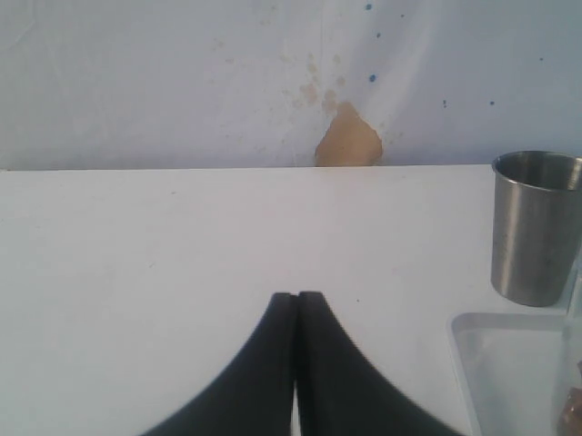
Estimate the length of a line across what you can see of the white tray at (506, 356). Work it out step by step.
Real size ~ 7.9 cm
Edge pixels: (456, 374), (556, 374)
Size in pixels = 556 - 456 = 100 px
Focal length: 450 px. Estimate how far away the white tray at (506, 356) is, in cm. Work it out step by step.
Depth = focal length * real size / size in pixels = 450 * 7.9 / 100 = 35.5 cm
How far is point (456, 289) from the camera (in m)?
0.441
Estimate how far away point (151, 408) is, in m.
0.328
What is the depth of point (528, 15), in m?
0.642
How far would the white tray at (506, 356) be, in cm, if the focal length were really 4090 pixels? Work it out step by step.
Depth = focal length * real size / size in pixels = 4090 * 7.9 / 100 = 323.1 cm
